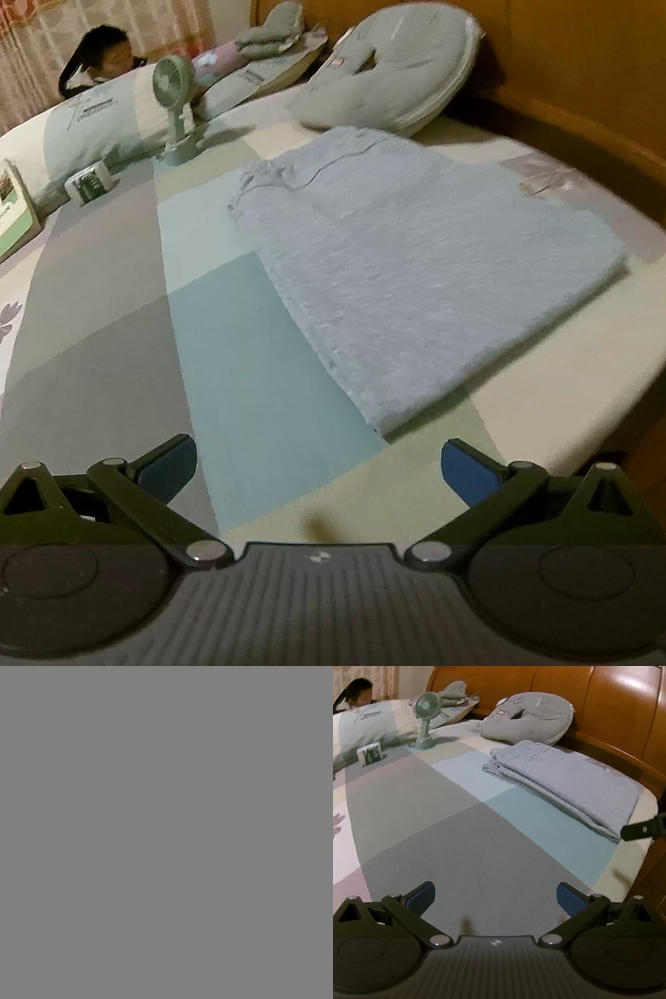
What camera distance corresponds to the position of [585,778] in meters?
0.407

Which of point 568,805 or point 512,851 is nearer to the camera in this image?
point 512,851

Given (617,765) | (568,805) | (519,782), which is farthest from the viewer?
(617,765)

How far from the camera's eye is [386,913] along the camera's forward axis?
7.7 cm

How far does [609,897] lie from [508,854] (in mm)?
163

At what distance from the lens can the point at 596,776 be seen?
1.391 feet

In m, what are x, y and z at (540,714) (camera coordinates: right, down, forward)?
(0.151, -0.427, 0.580)

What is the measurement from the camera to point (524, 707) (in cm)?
62.0

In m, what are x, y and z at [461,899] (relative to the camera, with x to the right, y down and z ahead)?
(-0.044, 0.078, 0.210)

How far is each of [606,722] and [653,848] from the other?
0.449 metres

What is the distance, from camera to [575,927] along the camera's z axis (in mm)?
66

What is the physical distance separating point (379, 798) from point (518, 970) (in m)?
0.427

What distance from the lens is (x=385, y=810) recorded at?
0.323 metres

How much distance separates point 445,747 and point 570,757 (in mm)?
406

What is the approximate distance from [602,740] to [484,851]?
0.607m

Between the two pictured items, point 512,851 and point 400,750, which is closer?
point 512,851

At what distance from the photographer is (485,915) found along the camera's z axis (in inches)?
7.84

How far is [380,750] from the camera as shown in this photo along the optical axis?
1.636ft

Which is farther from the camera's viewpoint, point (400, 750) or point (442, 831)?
point (400, 750)

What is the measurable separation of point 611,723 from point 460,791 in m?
0.575

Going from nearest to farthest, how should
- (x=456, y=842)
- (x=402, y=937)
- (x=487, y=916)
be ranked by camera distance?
(x=402, y=937) < (x=487, y=916) < (x=456, y=842)

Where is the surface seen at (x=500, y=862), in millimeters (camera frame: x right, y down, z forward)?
(1, 42, 258)

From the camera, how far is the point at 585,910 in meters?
0.078
